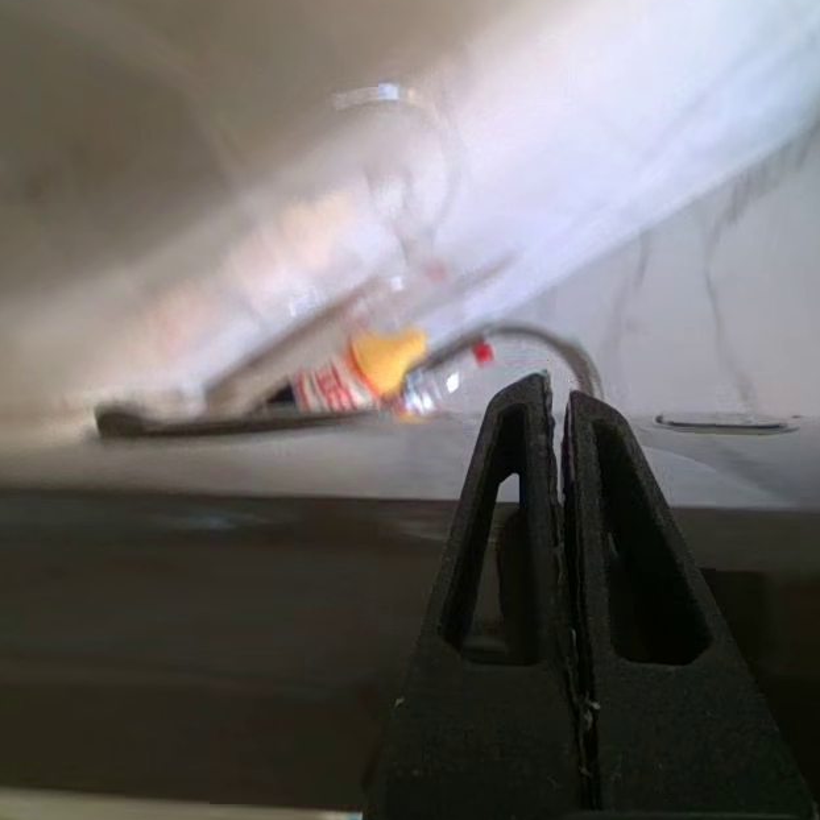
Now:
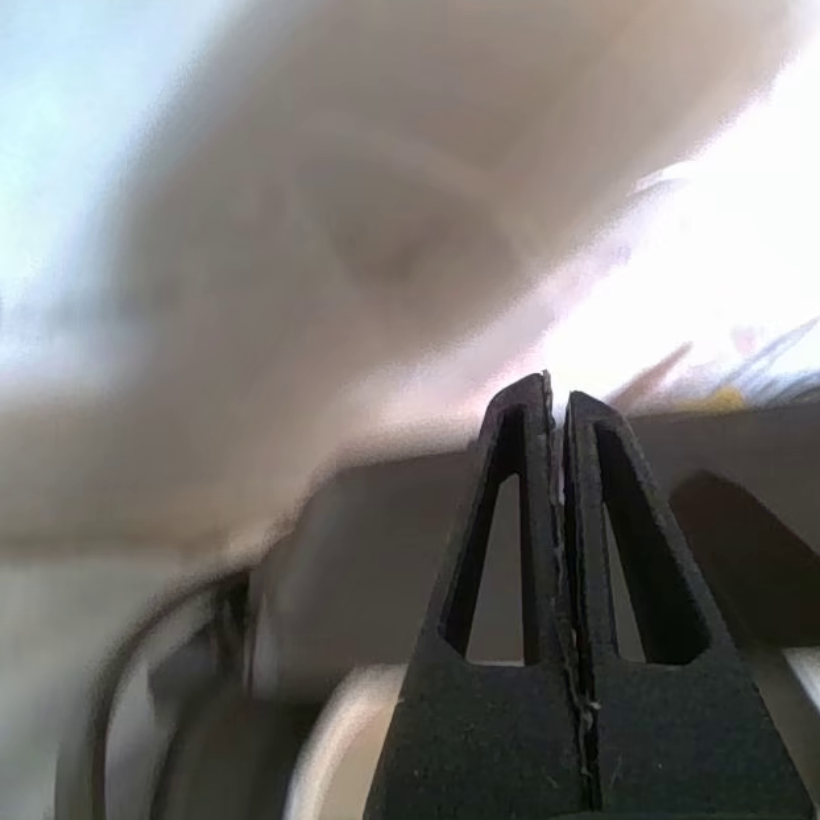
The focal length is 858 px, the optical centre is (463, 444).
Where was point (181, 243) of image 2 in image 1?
out of view
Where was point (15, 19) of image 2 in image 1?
out of view
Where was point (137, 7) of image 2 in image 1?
out of view
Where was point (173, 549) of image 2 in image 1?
out of view
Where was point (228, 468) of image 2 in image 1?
out of view
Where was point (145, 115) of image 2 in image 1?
out of view
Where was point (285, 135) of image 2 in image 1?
out of view
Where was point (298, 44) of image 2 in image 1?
out of view
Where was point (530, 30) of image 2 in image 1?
out of view
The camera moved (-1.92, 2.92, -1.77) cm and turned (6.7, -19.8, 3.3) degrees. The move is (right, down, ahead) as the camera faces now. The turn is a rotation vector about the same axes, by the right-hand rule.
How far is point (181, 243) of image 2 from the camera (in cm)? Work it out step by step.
In image 1: out of view, so can't triangulate
Estimated depth ≈ 30.0 cm
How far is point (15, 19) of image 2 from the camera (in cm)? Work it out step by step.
In image 1: out of view, so can't triangulate
Estimated depth ≈ 20.8 cm
